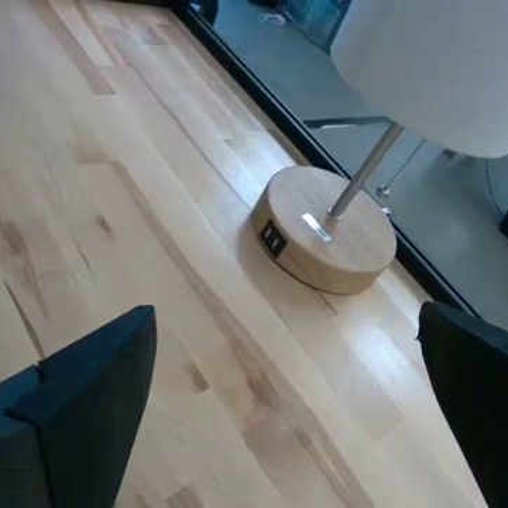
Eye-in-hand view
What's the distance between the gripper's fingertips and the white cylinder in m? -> 0.229 m
